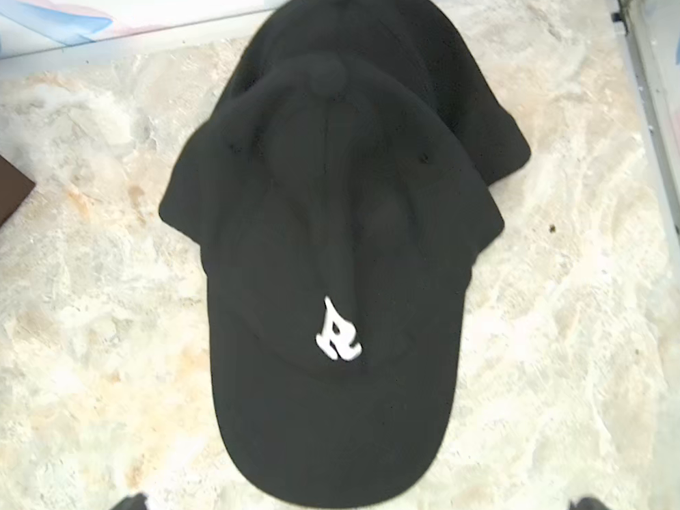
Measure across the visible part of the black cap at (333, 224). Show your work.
Actual span ≈ 23.9 cm
Endpoints: (287, 59), (407, 488)
Span in the image = √((407 - 287)² + (488 - 59)²) = 445 px
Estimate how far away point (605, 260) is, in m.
0.32
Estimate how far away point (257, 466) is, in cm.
28.5
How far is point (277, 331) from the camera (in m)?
0.27
